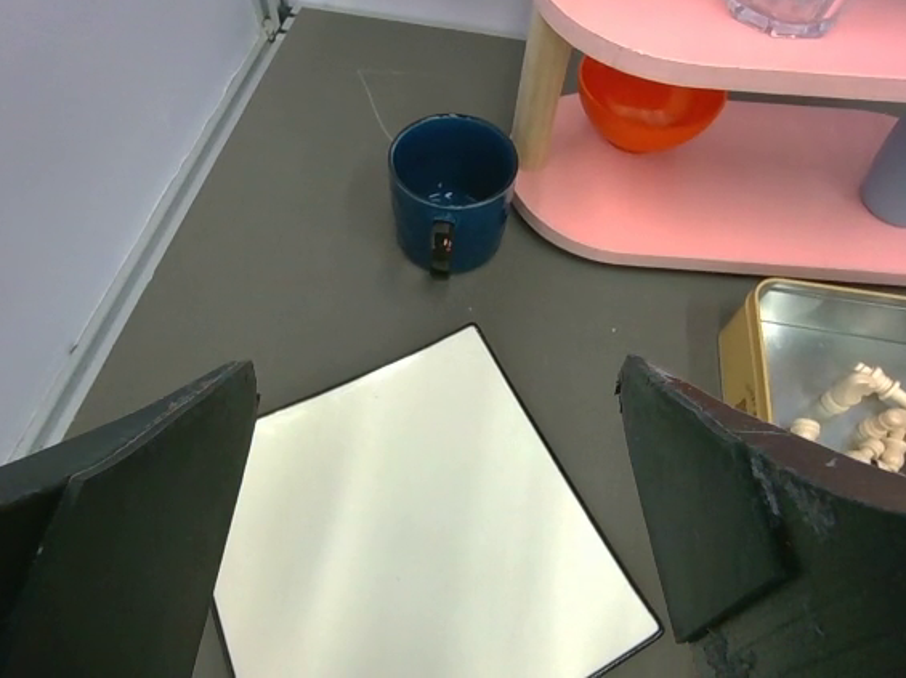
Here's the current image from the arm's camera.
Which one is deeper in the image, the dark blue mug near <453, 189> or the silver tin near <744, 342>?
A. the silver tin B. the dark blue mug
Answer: B. the dark blue mug
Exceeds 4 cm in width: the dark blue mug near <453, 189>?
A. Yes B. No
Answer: A. Yes
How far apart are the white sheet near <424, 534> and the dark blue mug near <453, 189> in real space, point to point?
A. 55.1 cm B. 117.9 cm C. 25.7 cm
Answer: C. 25.7 cm
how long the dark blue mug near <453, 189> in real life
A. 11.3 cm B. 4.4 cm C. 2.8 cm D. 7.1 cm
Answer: A. 11.3 cm
